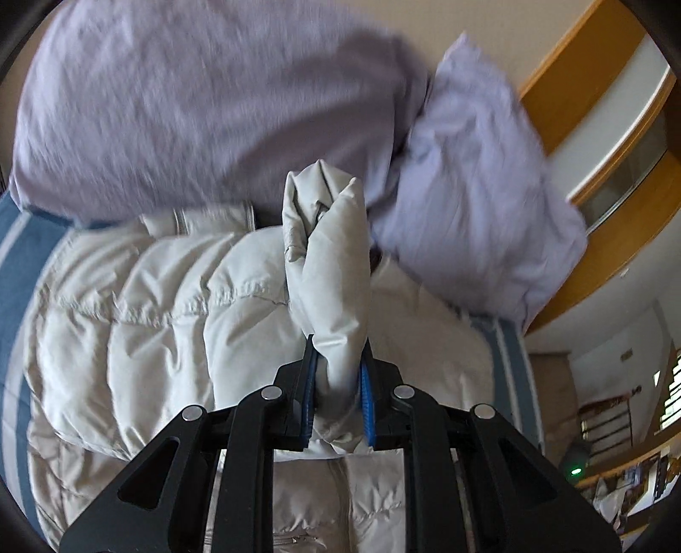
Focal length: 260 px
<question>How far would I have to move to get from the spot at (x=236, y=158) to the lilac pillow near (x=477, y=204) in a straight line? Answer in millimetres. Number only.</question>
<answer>317</answer>
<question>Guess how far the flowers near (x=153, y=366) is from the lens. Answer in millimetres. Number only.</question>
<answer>Not found</answer>
